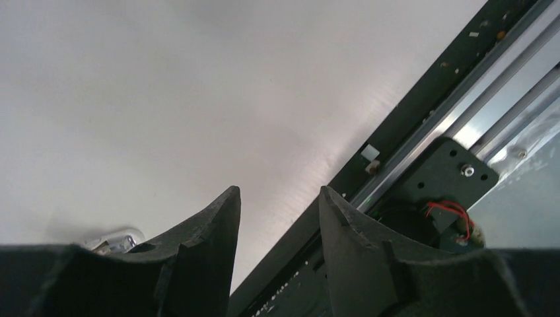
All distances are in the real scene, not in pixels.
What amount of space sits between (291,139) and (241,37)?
9.9 cm

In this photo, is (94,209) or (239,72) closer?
(239,72)

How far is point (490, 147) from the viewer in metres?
0.255

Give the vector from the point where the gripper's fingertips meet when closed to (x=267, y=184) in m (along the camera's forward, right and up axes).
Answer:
(0.138, -0.013, -0.009)

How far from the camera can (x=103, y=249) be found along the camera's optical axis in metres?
0.316

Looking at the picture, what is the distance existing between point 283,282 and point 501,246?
237 millimetres

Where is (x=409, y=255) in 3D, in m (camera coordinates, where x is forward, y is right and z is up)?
(0.064, 0.029, -0.022)

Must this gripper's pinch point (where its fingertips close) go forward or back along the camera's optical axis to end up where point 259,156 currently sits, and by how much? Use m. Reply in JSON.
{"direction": "forward", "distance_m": 0.128}

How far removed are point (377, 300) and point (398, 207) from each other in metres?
0.218

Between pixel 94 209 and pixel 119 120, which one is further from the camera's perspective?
pixel 94 209

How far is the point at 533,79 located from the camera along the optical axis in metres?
0.231

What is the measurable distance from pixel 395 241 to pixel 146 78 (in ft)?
0.834

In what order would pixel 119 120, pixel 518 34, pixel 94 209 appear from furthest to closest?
pixel 94 209
pixel 119 120
pixel 518 34

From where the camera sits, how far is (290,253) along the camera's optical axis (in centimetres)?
32.7

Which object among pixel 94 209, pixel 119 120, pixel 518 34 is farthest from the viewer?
pixel 94 209

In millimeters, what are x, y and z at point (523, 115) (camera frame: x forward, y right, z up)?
(243, 208, 37)

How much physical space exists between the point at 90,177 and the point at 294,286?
0.255m

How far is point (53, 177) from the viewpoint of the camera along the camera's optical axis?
0.988ft

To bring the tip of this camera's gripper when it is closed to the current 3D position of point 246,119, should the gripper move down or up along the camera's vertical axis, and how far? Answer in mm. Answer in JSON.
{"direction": "up", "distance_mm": 53}

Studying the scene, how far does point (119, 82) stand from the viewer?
25.9cm

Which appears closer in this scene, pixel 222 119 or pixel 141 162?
pixel 222 119

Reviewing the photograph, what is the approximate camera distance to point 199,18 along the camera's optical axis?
0.235 m

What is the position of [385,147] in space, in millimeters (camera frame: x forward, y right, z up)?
(272, 99, 11)

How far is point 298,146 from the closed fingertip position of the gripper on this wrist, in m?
0.125

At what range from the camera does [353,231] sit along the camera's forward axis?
8.7 cm

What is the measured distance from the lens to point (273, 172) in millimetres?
282

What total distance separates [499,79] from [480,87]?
0.058 ft
